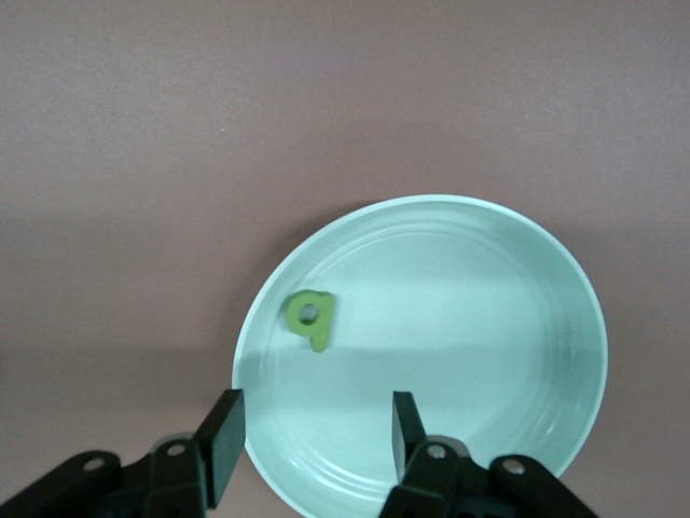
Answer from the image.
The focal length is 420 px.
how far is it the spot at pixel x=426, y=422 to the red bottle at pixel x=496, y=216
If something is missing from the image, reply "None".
None
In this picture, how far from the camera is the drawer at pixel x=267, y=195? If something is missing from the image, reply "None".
None
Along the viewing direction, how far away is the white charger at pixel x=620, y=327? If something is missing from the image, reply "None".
None
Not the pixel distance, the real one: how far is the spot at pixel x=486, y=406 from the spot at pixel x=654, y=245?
135mm
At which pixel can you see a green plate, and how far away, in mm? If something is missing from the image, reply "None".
x=519, y=324, 236mm
